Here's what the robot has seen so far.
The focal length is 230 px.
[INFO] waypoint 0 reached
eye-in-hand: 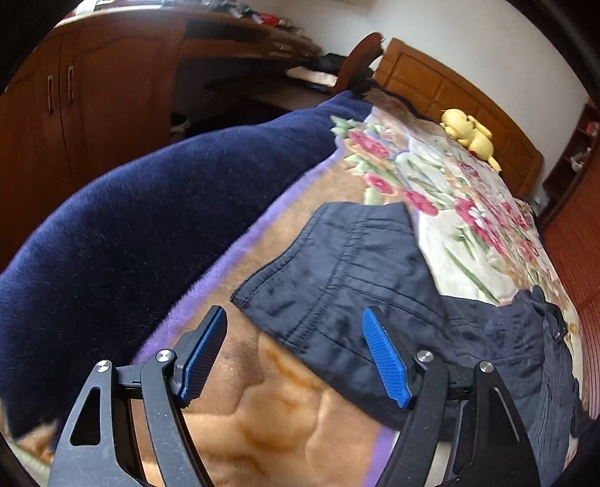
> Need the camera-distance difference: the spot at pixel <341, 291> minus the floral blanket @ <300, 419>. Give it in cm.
Approximately 4.9cm.
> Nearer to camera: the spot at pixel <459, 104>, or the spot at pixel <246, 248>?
The spot at pixel <246, 248>.
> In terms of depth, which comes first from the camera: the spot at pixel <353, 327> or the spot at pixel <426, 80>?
The spot at pixel <353, 327>.
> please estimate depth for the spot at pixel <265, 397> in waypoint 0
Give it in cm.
Approximately 9.4cm.
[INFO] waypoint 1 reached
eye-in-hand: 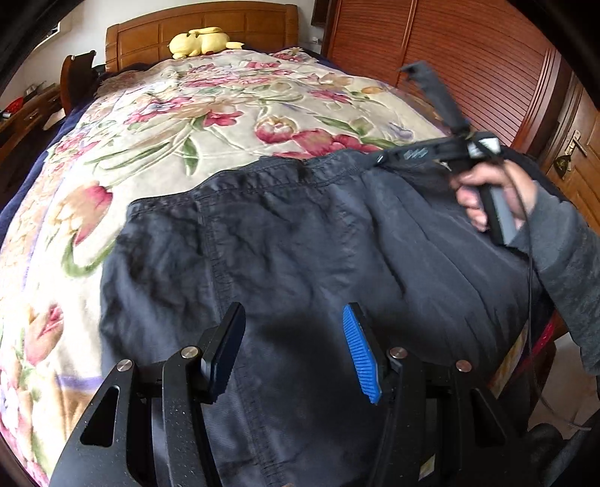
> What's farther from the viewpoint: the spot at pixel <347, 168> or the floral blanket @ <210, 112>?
The floral blanket @ <210, 112>.
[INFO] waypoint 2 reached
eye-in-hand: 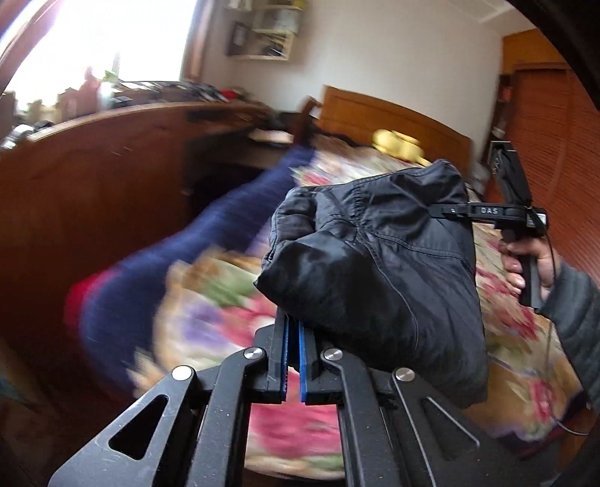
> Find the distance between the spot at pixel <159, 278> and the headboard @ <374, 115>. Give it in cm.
Approximately 183.7cm.
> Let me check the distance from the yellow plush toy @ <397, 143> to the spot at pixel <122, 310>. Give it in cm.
Approximately 171.3cm.
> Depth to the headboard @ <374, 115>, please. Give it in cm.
Approximately 149.3cm.
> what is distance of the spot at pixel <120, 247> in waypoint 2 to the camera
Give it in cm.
Approximately 64.9cm.
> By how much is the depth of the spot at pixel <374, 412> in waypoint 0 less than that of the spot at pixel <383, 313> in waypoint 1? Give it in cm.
4.7cm.
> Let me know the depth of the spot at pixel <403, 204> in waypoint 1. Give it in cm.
Approximately 22.5cm.
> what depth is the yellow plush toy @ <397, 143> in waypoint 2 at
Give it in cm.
Approximately 138.0cm.
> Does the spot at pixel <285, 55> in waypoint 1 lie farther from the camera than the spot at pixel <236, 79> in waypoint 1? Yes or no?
Yes.
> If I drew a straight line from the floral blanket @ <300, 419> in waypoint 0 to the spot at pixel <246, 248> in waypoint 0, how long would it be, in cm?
Approximately 10.4cm.
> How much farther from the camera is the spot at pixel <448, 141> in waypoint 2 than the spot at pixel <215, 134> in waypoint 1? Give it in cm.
110.3cm.
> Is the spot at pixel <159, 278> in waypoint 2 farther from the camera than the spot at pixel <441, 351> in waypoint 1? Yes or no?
Yes.
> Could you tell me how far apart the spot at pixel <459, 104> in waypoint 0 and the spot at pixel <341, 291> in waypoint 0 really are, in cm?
Approximately 154.8cm.
